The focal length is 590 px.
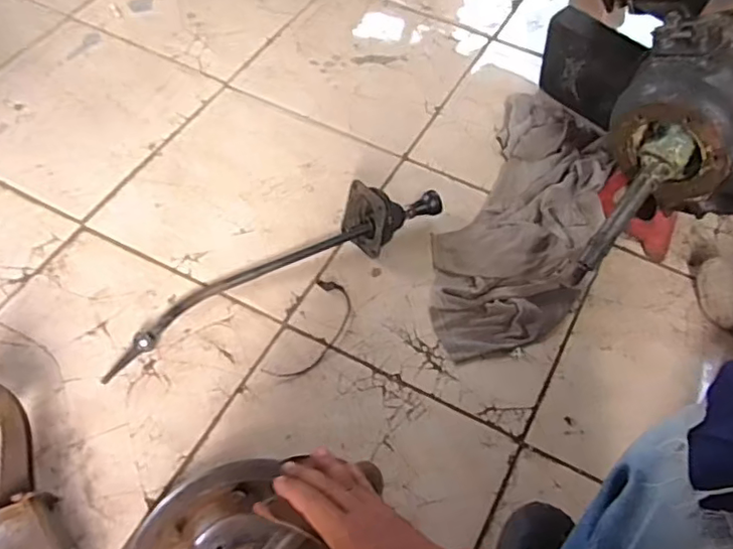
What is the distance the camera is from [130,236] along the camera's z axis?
1033 millimetres

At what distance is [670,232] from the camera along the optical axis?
960 mm

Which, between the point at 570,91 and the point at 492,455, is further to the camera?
the point at 570,91

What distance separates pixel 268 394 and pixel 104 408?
226 millimetres

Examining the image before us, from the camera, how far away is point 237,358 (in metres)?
0.905

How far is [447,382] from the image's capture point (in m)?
0.871

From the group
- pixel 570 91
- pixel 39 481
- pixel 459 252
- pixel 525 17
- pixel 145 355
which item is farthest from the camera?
pixel 525 17

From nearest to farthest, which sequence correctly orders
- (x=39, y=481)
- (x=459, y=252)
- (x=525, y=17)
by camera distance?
(x=39, y=481), (x=459, y=252), (x=525, y=17)

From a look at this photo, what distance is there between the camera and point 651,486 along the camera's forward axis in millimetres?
415

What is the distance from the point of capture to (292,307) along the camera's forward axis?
950 millimetres

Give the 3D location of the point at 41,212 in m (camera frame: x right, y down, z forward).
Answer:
(-0.536, -0.100, 1.060)

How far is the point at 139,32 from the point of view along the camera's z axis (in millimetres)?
1291

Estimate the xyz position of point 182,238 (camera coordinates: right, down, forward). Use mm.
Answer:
(-301, -57, 1027)

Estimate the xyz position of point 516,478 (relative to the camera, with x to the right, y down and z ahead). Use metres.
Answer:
(0.206, 0.282, 0.785)

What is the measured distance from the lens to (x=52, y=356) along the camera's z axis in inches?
35.94

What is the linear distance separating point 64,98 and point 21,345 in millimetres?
508

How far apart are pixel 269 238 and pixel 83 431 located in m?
0.400

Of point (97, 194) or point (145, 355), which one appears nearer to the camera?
point (145, 355)

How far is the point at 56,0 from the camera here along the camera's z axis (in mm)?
1338

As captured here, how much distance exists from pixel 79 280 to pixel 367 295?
453 millimetres

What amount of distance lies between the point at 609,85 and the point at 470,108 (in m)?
0.274

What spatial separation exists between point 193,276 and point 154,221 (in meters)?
0.133

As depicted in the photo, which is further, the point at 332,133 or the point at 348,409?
the point at 332,133
